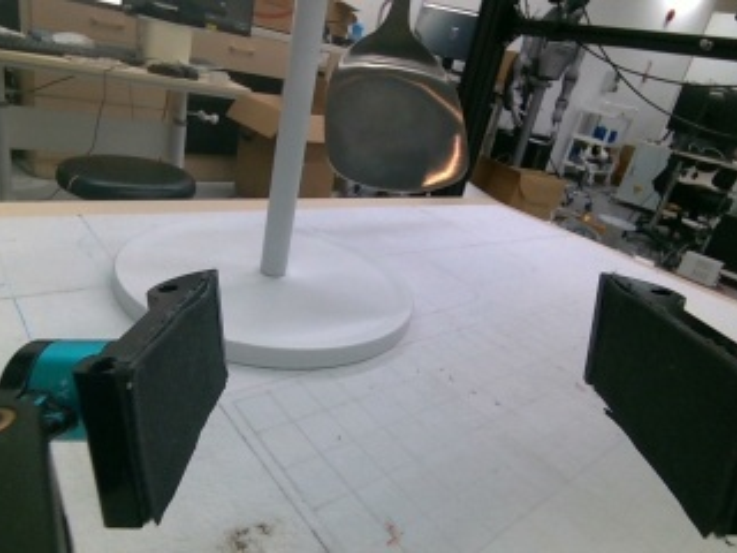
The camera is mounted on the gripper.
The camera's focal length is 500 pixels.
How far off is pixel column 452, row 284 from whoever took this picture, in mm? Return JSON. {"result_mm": 445}
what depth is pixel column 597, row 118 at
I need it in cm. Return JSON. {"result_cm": 508.9}
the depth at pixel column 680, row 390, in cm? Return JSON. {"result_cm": 7.8}
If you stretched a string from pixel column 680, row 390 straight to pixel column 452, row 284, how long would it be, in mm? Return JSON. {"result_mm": 368}
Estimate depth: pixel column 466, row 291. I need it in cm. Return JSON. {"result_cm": 43.7}
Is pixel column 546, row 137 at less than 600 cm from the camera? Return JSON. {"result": true}
